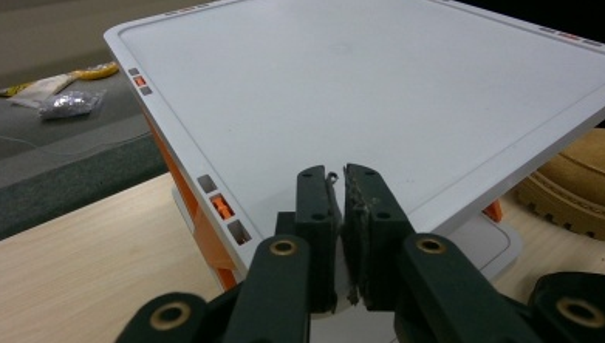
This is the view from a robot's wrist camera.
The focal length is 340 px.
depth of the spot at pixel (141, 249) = 31.0 cm
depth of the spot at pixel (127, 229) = 32.8 cm
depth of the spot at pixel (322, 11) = 25.5 cm
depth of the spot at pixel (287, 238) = 7.3 cm
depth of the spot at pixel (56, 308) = 27.2 cm
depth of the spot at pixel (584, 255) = 28.6 cm
